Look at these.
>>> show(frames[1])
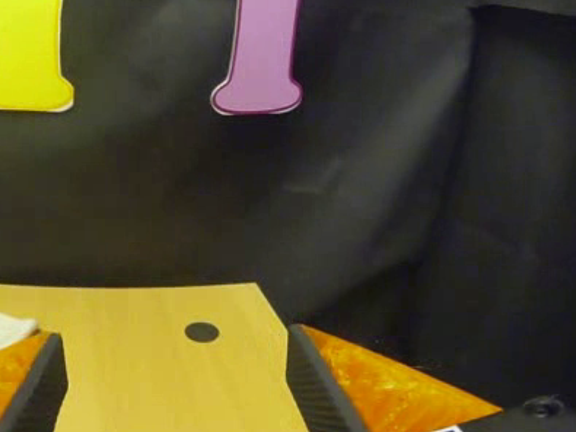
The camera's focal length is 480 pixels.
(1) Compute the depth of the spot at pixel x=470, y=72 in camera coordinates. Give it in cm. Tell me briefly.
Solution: Close to 83.8 centimeters.
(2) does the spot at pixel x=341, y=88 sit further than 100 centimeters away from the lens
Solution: no
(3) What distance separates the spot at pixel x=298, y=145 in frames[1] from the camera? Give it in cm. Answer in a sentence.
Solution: Its depth is about 84.1 centimeters.
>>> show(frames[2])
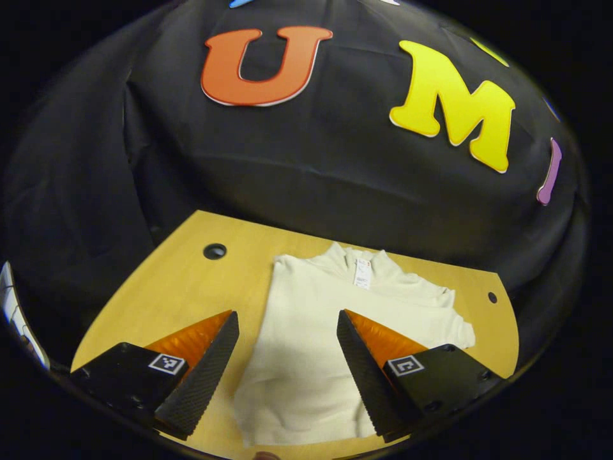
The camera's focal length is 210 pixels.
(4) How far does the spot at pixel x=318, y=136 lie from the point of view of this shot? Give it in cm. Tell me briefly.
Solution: 38.8 centimeters or so.
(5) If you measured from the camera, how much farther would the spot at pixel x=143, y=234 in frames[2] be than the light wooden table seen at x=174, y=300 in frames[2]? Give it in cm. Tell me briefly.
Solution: 30.8 centimeters more distance.
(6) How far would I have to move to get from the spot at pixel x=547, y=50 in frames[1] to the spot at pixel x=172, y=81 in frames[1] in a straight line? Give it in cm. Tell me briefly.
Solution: Somewhere around 65.1 centimeters.
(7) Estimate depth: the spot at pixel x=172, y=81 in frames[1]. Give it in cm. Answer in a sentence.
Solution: That's 68.6 centimeters.
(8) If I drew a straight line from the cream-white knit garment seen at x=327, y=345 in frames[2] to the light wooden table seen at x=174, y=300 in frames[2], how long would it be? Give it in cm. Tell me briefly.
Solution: About 28.3 centimeters.
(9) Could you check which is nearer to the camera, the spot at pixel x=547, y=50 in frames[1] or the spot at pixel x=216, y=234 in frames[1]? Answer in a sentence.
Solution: The closer one is the spot at pixel x=547, y=50 in frames[1].
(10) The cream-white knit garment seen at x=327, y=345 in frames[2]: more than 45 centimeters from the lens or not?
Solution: no
